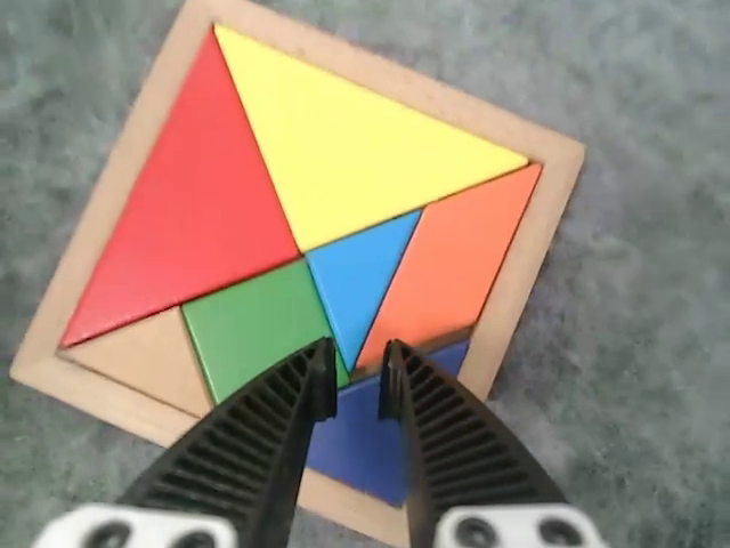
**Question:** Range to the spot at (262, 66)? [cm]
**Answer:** 15.0 cm.

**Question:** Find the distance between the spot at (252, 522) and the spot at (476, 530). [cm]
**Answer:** 3.3 cm.

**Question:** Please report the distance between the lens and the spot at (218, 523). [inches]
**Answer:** 2.9 in.

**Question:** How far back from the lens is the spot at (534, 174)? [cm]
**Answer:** 14.9 cm.

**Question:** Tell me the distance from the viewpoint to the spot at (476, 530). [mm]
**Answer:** 74 mm.

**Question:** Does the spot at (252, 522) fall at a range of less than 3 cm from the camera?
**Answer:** No.

